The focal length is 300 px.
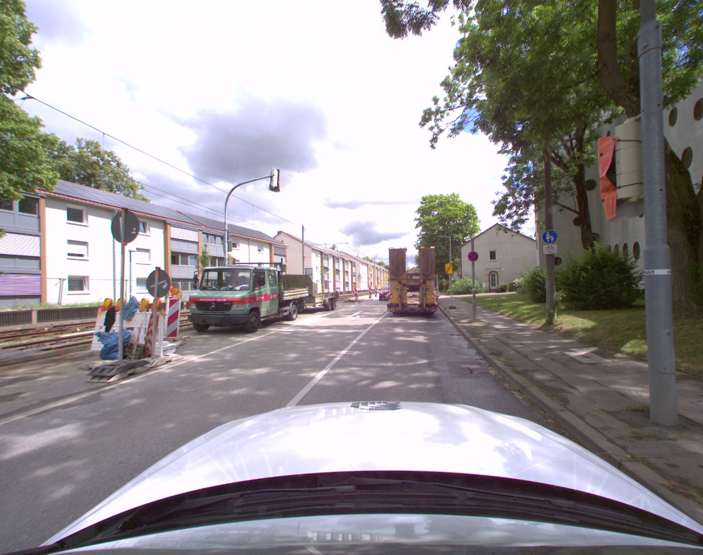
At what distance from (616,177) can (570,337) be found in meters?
5.14

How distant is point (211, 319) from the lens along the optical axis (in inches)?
383

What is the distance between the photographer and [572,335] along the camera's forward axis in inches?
283

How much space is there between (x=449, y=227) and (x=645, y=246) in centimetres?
5005

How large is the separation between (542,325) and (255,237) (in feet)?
129

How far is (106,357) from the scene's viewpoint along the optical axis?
654 centimetres

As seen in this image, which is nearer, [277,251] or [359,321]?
[359,321]

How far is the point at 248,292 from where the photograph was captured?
34.6 ft

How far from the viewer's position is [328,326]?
12.1 metres

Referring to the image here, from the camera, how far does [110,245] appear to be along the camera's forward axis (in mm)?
26472

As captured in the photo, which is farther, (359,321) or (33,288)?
(33,288)

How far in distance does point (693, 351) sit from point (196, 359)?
357 inches

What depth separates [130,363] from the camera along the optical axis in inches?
228

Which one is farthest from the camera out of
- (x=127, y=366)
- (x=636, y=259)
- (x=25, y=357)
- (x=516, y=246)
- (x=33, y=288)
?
(x=516, y=246)

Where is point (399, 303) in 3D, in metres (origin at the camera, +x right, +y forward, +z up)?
(2.40, 14.74, -1.28)

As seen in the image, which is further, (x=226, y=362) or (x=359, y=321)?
(x=359, y=321)

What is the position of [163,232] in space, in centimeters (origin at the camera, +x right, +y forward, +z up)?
(-1781, 3060, 417)

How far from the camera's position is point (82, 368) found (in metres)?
6.26

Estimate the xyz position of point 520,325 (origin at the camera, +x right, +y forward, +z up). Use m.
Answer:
(5.70, 9.81, -1.59)

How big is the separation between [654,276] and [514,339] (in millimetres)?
4958

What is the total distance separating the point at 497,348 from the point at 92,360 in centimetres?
876

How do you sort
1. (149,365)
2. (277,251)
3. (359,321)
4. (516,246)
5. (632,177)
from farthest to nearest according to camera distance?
(277,251) → (516,246) → (359,321) → (149,365) → (632,177)

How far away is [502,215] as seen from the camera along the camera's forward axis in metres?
22.4
